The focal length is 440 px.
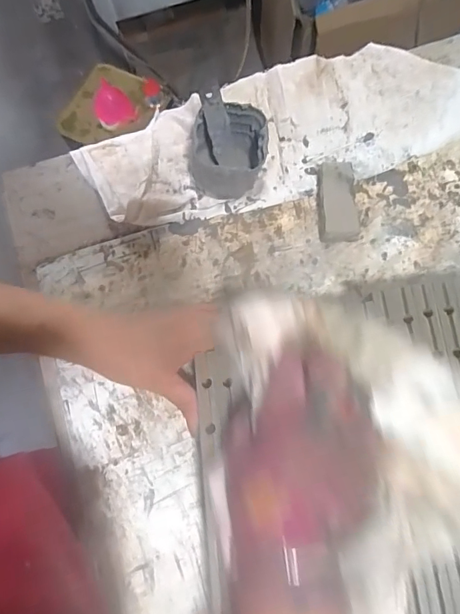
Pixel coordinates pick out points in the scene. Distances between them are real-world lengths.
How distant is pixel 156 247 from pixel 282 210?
0.406 ft

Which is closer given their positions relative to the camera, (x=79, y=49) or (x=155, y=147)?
(x=155, y=147)

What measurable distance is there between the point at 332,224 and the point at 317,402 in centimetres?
19.4

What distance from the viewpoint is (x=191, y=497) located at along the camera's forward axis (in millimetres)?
355

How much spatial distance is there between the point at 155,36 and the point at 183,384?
1.715 meters

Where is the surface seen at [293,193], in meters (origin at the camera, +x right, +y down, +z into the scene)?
(0.060, -0.107, 0.414)

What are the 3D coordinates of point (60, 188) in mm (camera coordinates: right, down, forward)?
(-169, -118, 436)

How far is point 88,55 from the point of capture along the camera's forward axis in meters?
1.741

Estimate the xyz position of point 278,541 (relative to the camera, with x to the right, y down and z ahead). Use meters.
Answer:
(0.026, 0.124, 0.231)

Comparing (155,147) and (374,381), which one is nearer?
(374,381)

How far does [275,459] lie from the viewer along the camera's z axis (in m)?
0.246

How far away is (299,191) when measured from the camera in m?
0.415

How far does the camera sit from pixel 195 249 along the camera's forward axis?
40.8 cm

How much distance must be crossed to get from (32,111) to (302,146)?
1.621 metres

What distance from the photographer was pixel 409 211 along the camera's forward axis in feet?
1.343

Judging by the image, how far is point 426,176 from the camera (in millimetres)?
417

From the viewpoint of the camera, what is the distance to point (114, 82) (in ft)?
4.047

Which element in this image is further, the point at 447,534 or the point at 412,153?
the point at 412,153

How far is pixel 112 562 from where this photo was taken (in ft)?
1.123

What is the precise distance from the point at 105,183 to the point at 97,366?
0.197 metres

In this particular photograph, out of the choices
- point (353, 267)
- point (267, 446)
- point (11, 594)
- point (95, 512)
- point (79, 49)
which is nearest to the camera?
point (11, 594)

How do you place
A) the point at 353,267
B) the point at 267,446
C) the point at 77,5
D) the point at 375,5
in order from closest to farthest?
1. the point at 267,446
2. the point at 353,267
3. the point at 375,5
4. the point at 77,5

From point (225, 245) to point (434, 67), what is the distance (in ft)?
0.883
